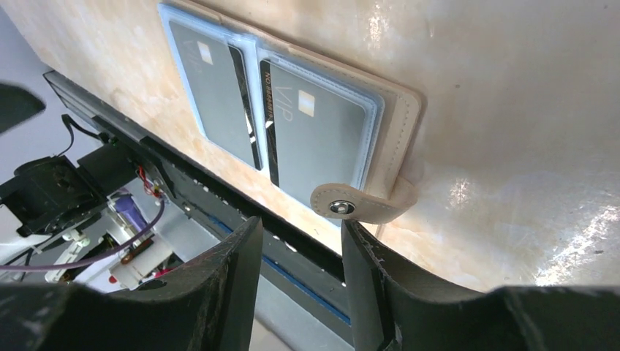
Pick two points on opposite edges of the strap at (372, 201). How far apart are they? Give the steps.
Physical span ≈ 4.6 cm
Edges: (312, 208), (417, 197)
Span in the image = √((417 − 312)² + (208 − 197)²) = 106 px
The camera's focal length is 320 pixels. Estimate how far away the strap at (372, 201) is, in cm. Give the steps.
Depth = focal length × physical span ÷ span in the image = 320 × 4.6 ÷ 106 = 13.9 cm
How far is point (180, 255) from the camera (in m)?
0.877
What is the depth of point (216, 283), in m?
0.074
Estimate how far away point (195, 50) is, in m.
0.169
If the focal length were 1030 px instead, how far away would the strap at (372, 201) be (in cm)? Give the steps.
Depth = focal length × physical span ÷ span in the image = 1030 × 4.6 ÷ 106 = 44.7 cm
